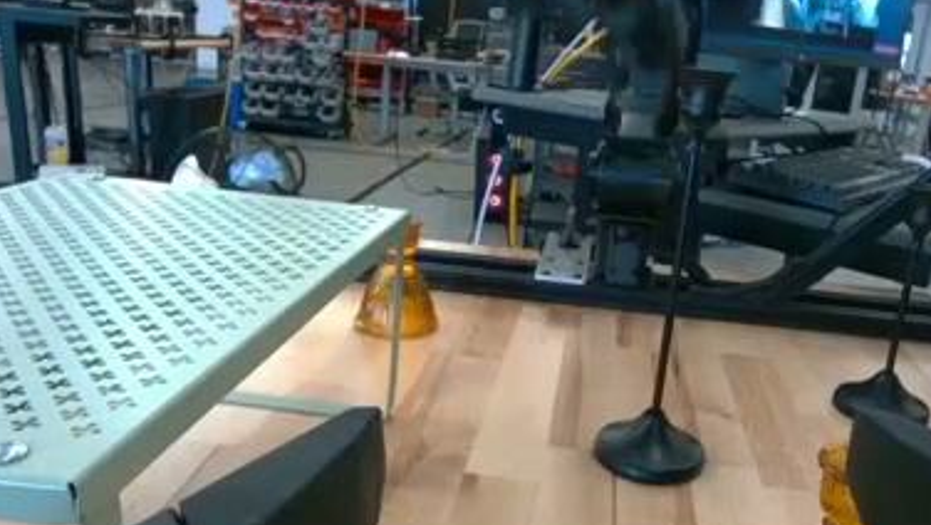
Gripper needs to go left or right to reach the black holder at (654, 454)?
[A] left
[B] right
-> [B] right
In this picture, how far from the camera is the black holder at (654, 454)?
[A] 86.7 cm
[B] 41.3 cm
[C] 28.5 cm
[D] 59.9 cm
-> [B] 41.3 cm
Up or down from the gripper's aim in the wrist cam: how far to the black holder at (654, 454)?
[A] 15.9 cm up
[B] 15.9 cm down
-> [B] 15.9 cm down
